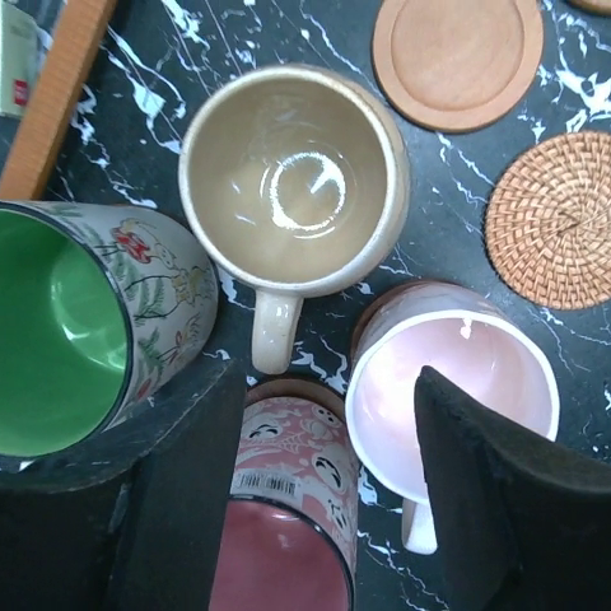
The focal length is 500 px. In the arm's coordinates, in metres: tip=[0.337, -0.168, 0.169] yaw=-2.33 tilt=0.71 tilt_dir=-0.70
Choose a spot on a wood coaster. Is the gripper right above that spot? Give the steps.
Wood coaster: at (457, 63)
Spot straight below the gripper: (343, 300)
Gap right in the image ≈ 0.059 m
Gap up in the image ≈ 0.131 m
Image right, in the arm's axes = (cos(yaw), sin(yaw)) = (cos(-2.33), sin(-2.33)) = (-0.688, -0.725)
Image up, in the arm's axes = (-sin(yaw), cos(yaw)) = (0.725, -0.688)
Move = gap right · image right + gap up · image up = 0.059 · (-0.688, -0.725) + 0.131 · (0.725, -0.688) = (0.054, -0.133) m
Target = tip + move = (0.337, -0.168) + (0.054, -0.133) = (0.391, -0.301) m
Distance to move = √(0.054² + (-0.133)²) = 0.144 m
Lined up (within 0.02 m)? 0.144 ≥ 0.02, so no
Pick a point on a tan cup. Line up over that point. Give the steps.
Tan cup: at (295, 183)
Spot straight below the gripper: (343, 300)
Gap right in the image ≈ -0.027 m
Gap up in the image ≈ 0.067 m
Image right, in the arm's axes = (cos(yaw), sin(yaw)) = (cos(-2.33), sin(-2.33)) = (-0.688, -0.725)
Image up, in the arm's axes = (-sin(yaw), cos(yaw)) = (0.725, -0.688)
Move = gap right · image right + gap up · image up = -0.027 · (-0.688, -0.725) + 0.067 · (0.725, -0.688) = (0.067, -0.027) m
Target = tip + move = (0.337, -0.168) + (0.067, -0.027) = (0.404, -0.195) m
Distance to move = √(0.067² + (-0.027)²) = 0.072 m
Lined up before the move (within 0.02 m)? 0.072 ≥ 0.02, so no
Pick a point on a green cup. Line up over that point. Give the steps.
Green cup: at (71, 306)
Spot straight below the gripper: (343, 300)
Gap right in the image ≈ -0.156 m
Gap up in the image ≈ -0.002 m
Image right, in the arm's axes = (cos(yaw), sin(yaw)) = (cos(-2.33), sin(-2.33)) = (-0.688, -0.725)
Image up, in the arm's axes = (-sin(yaw), cos(yaw)) = (0.725, -0.688)
Move = gap right · image right + gap up · image up = -0.156 · (-0.688, -0.725) + (-0.002) · (0.725, -0.688) = (0.106, 0.114) m
Target = tip + move = (0.337, -0.168) + (0.106, 0.114) = (0.443, -0.054) m
Distance to move = √(0.106² + 0.114²) = 0.156 m
Lined up before the move (within 0.02 m)? 0.156 ≥ 0.02, so no
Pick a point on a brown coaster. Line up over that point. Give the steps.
Brown coaster: at (578, 215)
Spot straight below the gripper: (343, 300)
Gap right in the image ≈ 0.129 m
Gap up in the image ≈ 0.051 m
Image right, in the arm's axes = (cos(yaw), sin(yaw)) = (cos(-2.33), sin(-2.33)) = (-0.688, -0.725)
Image up, in the arm's axes = (-sin(yaw), cos(yaw)) = (0.725, -0.688)
Move = gap right · image right + gap up · image up = 0.129 · (-0.688, -0.725) + 0.051 · (0.725, -0.688) = (-0.052, -0.129) m
Target = tip + move = (0.337, -0.168) + (-0.052, -0.129) = (0.285, -0.297) m
Distance to move = √((-0.052)² + (-0.129)²) = 0.139 m
Lined up before the move (within 0.02 m)? 0.139 ≥ 0.02, so no
